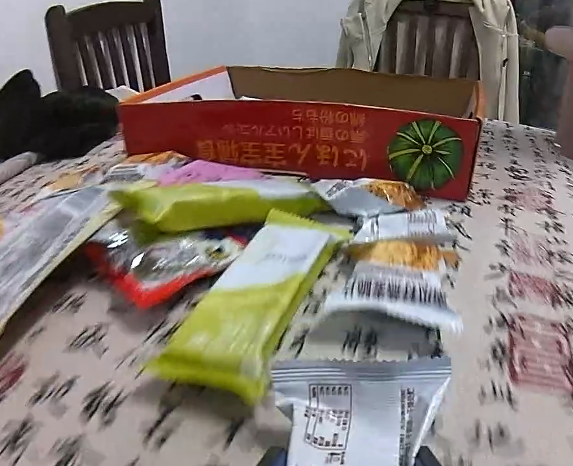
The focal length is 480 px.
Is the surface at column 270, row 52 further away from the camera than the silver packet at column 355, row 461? Yes.
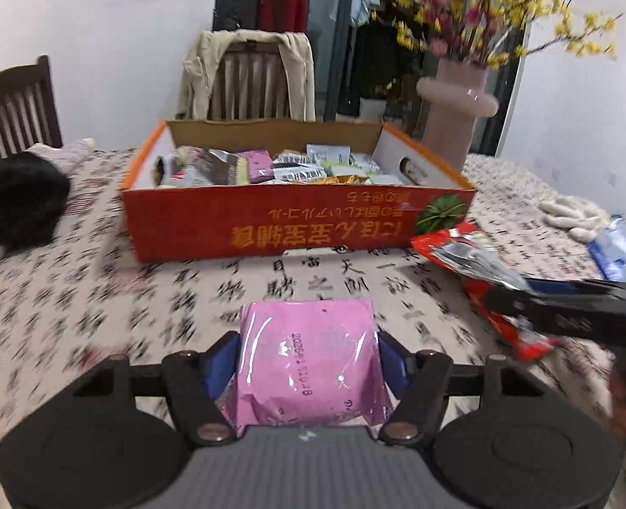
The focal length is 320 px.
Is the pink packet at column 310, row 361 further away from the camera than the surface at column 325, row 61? No.
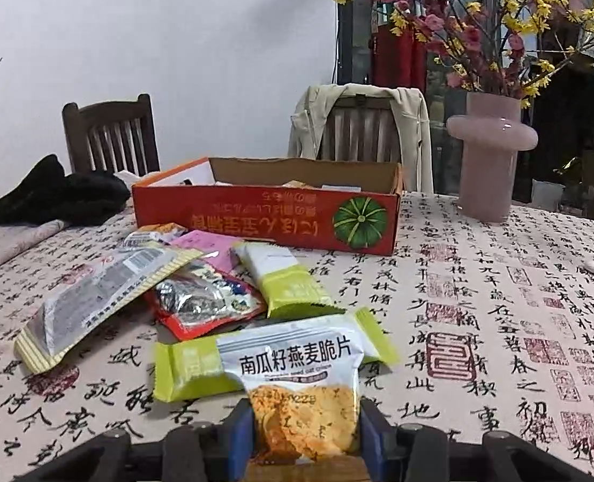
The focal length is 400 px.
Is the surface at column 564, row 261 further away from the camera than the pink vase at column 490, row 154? No.
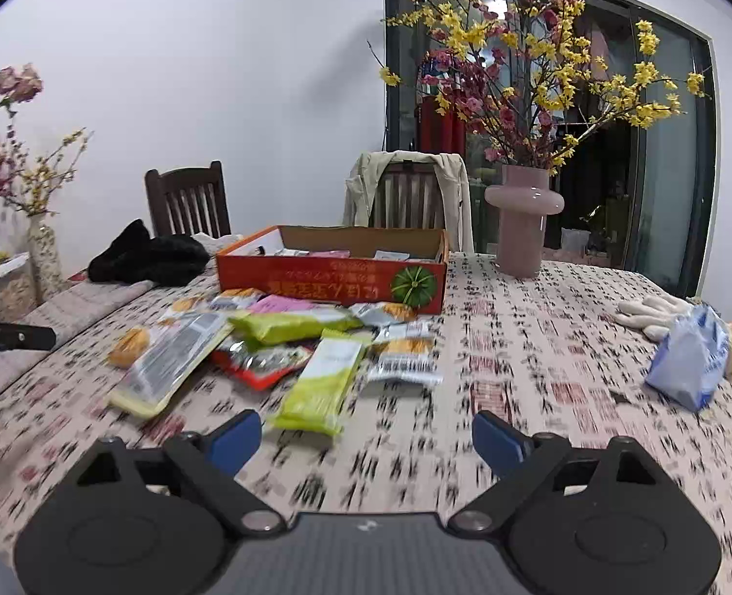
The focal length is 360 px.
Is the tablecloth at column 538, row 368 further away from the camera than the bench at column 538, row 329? No.
